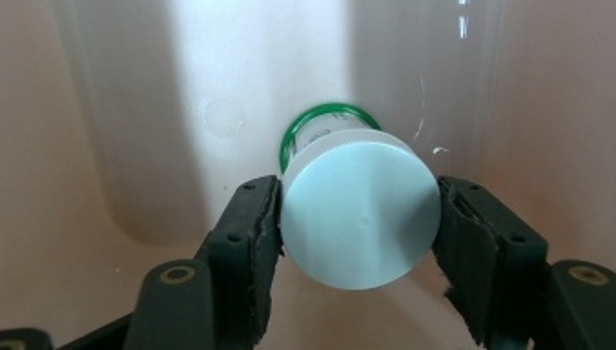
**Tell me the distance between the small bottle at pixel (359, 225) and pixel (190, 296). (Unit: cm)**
3.4 cm

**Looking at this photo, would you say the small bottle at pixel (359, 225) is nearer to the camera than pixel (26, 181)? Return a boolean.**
True

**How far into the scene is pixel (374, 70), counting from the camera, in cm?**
13.6 cm

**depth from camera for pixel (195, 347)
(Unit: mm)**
52 mm

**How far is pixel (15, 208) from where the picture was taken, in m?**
0.146 m

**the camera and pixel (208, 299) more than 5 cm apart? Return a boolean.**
True

